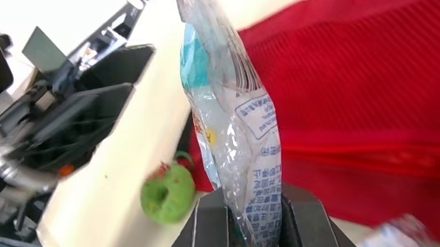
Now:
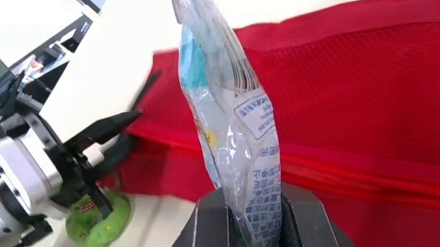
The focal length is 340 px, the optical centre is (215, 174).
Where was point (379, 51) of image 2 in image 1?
out of view
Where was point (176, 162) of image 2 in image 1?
hidden
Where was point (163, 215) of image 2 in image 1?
hidden
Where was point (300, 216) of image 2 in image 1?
on the gripper
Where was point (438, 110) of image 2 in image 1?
out of view
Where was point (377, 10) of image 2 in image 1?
out of view
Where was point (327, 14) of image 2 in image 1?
out of view
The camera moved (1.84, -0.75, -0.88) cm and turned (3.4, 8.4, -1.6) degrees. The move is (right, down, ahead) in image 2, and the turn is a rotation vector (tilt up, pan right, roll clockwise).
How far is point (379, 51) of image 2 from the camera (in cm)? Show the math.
In image 1: out of view, so can't triangulate
Estimated depth ≈ 20.1 cm
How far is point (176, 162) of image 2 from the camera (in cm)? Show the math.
In image 1: hidden, so can't triangulate
Estimated depth ≈ 28.3 cm
